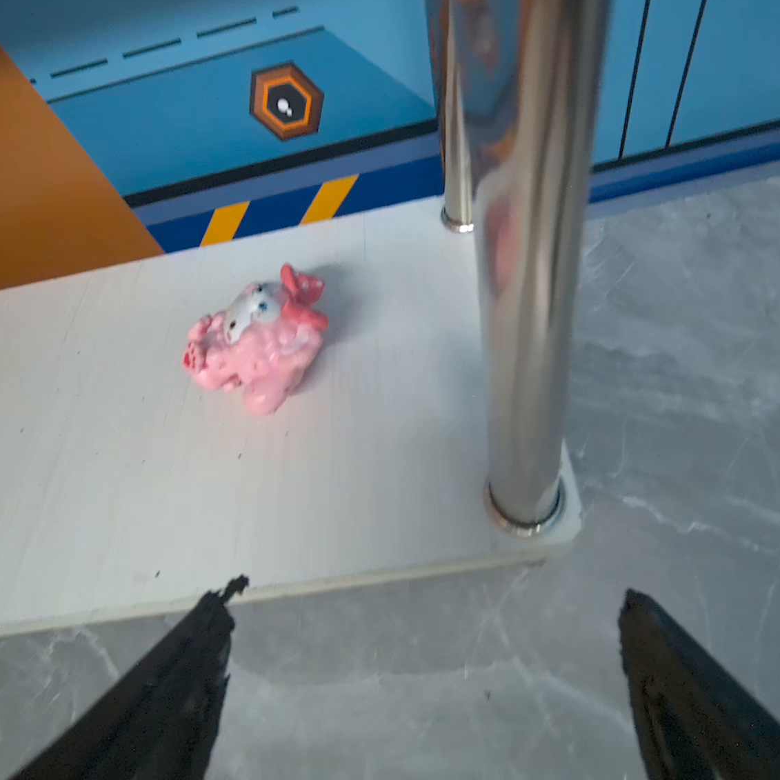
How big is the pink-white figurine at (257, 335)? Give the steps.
Real span ≈ 6.1 cm
Edges: (225, 390), (296, 271)
Span in the image = √((296 − 225)² + (390 − 271)²) = 139 px
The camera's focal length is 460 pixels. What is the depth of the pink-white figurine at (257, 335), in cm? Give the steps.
Depth = focal length × real span ÷ span in the image = 460 × 6.1 ÷ 139 = 20.2 cm
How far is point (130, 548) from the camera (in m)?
0.200
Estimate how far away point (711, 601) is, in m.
0.209
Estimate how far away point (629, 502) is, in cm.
23.8
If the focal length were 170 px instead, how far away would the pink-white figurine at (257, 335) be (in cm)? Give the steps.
Depth = focal length × real span ÷ span in the image = 170 × 6.1 ÷ 139 = 7.5 cm
